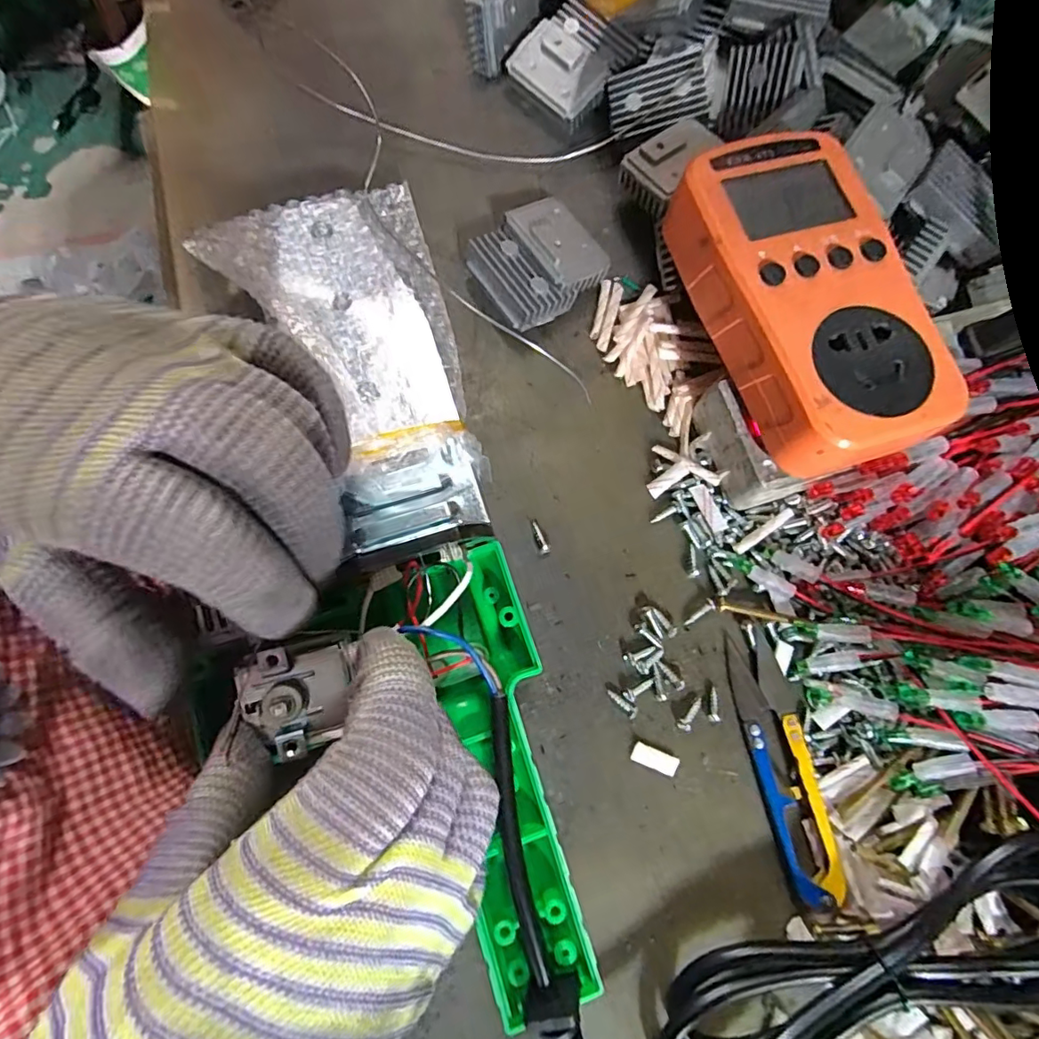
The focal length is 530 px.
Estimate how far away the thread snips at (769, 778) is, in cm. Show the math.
Edge pixels: (731, 637), (816, 913)
Physical size ~ 11.4 cm
Size in pixels = sqrt((816 - 731)**2 + (913 - 637)**2) = 289 px
Distance from the camera = focal length * physical size / size in pixels = 530 * 11.4 / 289 = 20.9 cm
